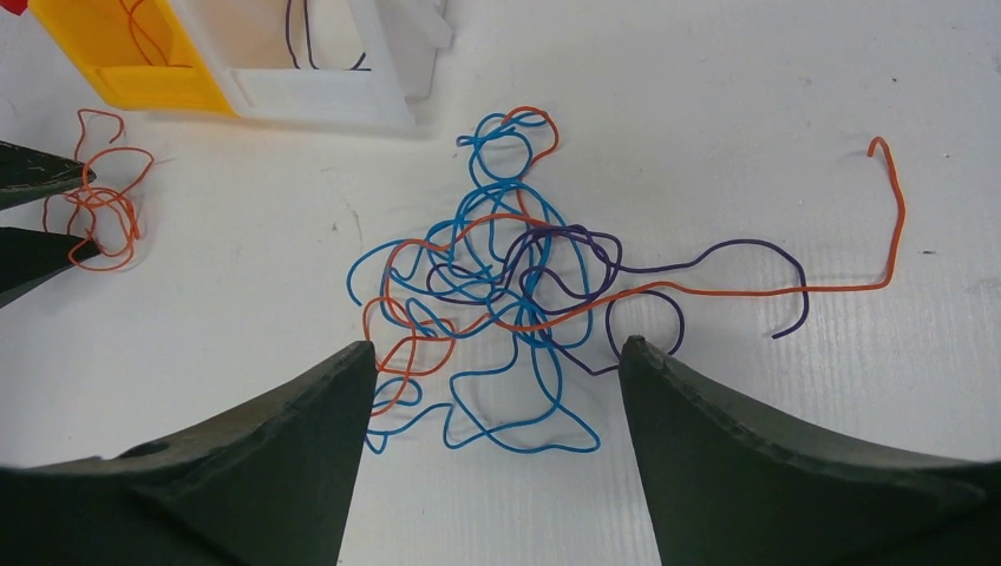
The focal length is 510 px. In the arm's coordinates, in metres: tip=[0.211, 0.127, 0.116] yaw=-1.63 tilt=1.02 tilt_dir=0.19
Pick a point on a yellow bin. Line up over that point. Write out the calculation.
Yellow bin: at (133, 53)
Where the gripper would land: (581, 342)
Gap right in the image ~ -0.294 m
Gap up in the image ~ 0.193 m
Image right, in the arm's axes = (cos(yaw), sin(yaw)) = (cos(-1.63), sin(-1.63)) = (-0.059, -0.998)
Image up, in the arm's axes = (-sin(yaw), cos(yaw)) = (0.998, -0.059)
Move = gap right * image right + gap up * image up = -0.294 * (-0.059, -0.998) + 0.193 * (0.998, -0.059) = (0.210, 0.282) m
New position = tip + move = (0.211, 0.127) + (0.210, 0.282) = (0.421, 0.409) m
Distance to move = sqrt(0.210**2 + 0.282**2) = 0.352 m
Lined up already (within 0.02 m)? 0.352 >= 0.02, so no
